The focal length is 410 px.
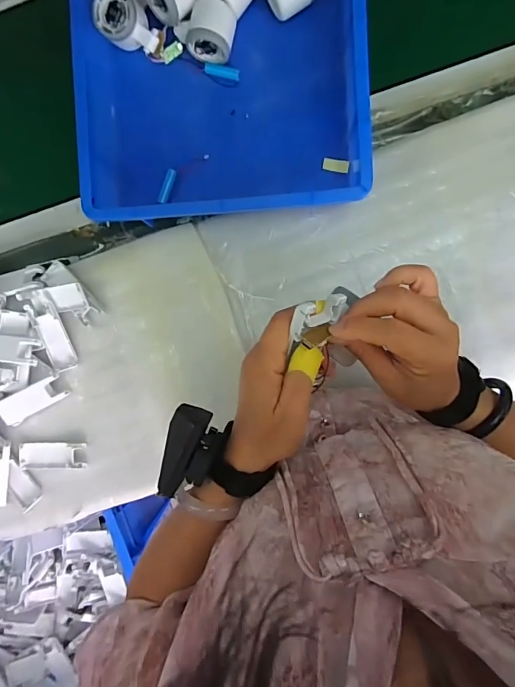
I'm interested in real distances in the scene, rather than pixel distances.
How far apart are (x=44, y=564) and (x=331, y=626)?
713 mm

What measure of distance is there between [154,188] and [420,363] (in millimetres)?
444

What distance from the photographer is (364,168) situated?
48.6 cm

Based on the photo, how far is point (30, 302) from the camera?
1.911 ft

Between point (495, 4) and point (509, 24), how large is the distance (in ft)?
0.112

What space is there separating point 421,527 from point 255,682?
0.423 feet

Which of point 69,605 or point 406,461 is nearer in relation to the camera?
point 406,461

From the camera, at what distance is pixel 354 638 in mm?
208

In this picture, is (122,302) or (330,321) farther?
(122,302)

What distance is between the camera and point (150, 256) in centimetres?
57.6

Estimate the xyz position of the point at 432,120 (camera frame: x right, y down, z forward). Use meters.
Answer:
(0.229, -0.292, 0.534)

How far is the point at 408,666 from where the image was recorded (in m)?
0.192

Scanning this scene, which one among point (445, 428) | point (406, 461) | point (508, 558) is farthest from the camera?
point (445, 428)

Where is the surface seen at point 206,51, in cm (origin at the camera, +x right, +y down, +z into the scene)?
(-6.8, -38.8, 54.1)

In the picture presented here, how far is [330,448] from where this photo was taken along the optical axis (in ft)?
1.118

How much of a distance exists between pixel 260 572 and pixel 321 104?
56.3cm

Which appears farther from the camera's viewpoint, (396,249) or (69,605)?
(69,605)

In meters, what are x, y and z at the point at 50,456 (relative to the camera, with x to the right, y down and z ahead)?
(-0.303, 0.167, 0.599)

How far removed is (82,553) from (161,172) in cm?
64.4

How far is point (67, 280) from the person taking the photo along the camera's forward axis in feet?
1.937

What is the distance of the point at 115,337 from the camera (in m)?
0.585

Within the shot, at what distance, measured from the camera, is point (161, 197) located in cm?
56.6

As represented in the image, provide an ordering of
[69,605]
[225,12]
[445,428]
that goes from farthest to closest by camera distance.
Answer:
[69,605] → [225,12] → [445,428]
